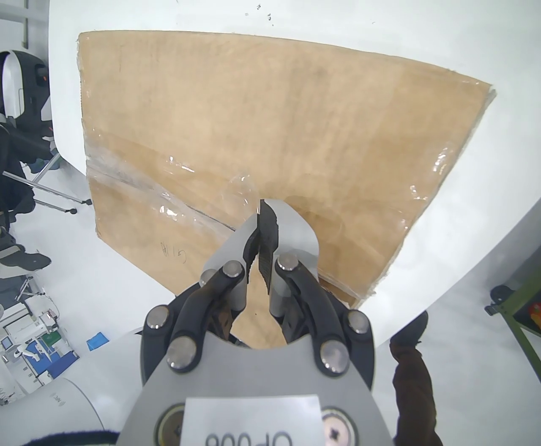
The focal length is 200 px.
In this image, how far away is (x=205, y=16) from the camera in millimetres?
266

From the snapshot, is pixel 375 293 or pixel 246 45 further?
pixel 375 293

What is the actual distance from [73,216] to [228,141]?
8.906 ft

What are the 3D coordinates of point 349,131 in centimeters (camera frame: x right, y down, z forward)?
(4.2, -4.1, 9.6)

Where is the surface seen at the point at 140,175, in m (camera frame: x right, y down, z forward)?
(-0.111, -0.037, 0.181)

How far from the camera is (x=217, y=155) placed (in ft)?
0.446

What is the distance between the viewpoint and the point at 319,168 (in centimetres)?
10.8

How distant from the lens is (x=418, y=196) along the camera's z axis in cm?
9.0

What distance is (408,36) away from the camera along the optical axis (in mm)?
181

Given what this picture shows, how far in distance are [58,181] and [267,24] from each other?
2797mm

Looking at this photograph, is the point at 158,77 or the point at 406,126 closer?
the point at 406,126

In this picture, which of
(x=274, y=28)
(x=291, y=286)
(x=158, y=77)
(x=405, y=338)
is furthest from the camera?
(x=405, y=338)

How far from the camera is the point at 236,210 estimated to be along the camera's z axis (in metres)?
0.146

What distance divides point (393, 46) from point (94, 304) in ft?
11.177

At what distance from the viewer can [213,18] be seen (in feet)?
0.858

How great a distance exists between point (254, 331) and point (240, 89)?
197mm

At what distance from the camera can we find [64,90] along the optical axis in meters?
0.484

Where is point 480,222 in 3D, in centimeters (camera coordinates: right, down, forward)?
(23.8, 0.7, 20.1)

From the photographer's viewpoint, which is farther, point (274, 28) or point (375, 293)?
point (375, 293)

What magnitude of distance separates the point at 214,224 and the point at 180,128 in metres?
0.075

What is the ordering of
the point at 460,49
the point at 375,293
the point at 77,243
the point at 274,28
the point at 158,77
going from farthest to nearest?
1. the point at 77,243
2. the point at 375,293
3. the point at 274,28
4. the point at 460,49
5. the point at 158,77

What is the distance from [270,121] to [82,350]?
16.989 feet

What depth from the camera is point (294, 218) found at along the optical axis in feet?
0.312
